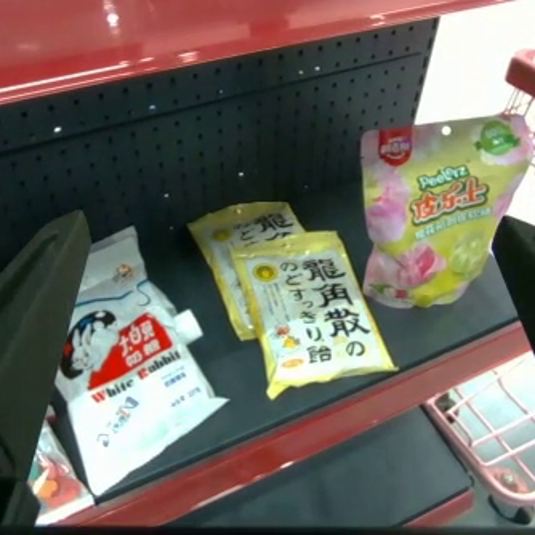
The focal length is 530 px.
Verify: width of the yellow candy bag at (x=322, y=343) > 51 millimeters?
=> Yes
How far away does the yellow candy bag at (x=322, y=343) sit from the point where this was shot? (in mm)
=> 533 millimeters
